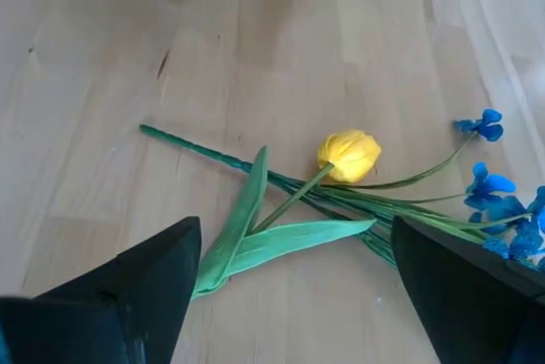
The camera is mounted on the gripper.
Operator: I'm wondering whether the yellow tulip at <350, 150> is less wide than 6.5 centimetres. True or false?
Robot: true
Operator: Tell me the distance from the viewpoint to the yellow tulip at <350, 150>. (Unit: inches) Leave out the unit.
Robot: 8.0
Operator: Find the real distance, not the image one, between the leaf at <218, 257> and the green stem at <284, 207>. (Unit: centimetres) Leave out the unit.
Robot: 4.7
